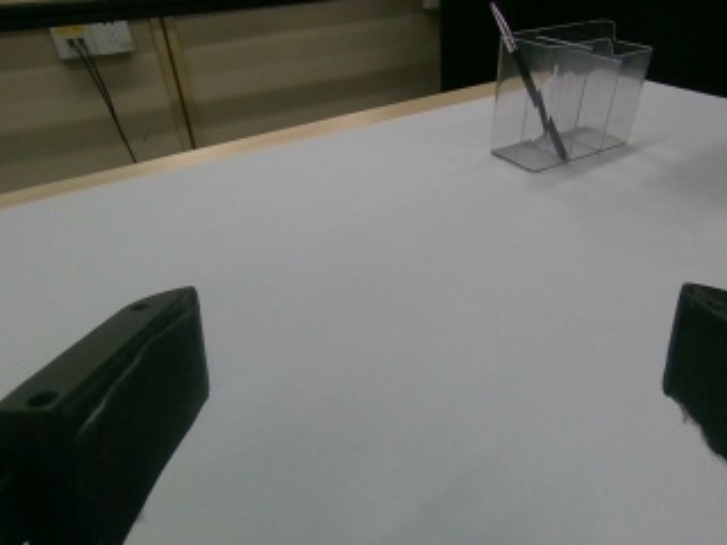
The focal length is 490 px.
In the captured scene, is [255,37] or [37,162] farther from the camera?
[255,37]

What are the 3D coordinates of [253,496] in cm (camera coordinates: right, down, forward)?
(-4.1, 8.4, 18.6)

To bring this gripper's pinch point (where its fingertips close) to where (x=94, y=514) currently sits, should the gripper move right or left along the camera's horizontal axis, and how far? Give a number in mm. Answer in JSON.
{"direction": "left", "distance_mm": 48}

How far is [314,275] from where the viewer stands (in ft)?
0.99

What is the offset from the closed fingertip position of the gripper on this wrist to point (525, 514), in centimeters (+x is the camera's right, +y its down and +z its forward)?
(4.3, 7.9, 6.1)

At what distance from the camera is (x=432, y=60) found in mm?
1825

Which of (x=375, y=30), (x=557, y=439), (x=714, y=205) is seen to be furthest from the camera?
(x=375, y=30)

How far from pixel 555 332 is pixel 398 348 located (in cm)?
8.2

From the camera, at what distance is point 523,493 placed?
0.18 meters

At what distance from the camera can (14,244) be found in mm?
348

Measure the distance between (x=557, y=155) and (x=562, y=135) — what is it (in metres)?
0.02

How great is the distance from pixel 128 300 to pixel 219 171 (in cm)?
18.1

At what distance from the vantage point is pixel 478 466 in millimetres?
190

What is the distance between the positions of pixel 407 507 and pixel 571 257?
7.74 inches

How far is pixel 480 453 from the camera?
19.5 cm

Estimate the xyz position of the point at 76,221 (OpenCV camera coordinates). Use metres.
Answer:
(-0.211, -0.038, 0.371)

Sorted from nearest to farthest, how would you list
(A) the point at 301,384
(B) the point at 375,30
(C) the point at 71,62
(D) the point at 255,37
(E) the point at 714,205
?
(A) the point at 301,384
(E) the point at 714,205
(C) the point at 71,62
(D) the point at 255,37
(B) the point at 375,30

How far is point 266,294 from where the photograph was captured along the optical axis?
0.29 meters

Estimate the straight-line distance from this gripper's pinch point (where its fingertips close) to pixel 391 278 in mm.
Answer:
184

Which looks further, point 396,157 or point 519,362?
point 396,157

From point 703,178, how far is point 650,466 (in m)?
0.30

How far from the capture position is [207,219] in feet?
1.20

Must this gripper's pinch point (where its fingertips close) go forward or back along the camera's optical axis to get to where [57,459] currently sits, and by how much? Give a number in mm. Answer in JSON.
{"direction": "back", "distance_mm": 55}

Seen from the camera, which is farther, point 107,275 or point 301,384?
point 107,275

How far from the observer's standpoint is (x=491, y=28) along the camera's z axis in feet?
4.21

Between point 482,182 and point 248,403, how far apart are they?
26.5 centimetres

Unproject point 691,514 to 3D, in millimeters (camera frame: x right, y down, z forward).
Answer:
(118, 87, 170)
